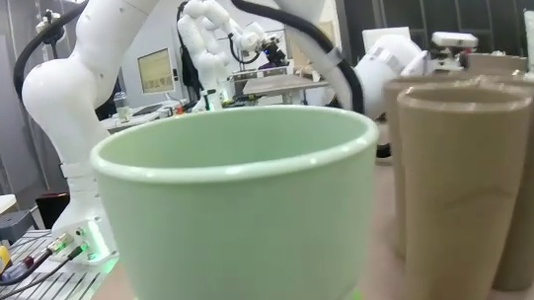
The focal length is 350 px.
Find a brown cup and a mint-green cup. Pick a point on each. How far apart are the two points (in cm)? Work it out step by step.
Brown cup: at (463, 131), depth ≈ 14.6 cm
Mint-green cup: at (239, 207), depth ≈ 6.0 cm
Gap in the image plane ≈ 12.1 cm
Depth gap = 14.6 - 6.0 = 8.6 cm
Straight-line distance = sqrt(gap in the image plane^2 + depth gap^2) = sqrt(12.1^2 + 8.6^2) = 14.8 cm
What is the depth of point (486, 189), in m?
0.152
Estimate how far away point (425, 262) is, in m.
0.195
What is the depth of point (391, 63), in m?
0.568
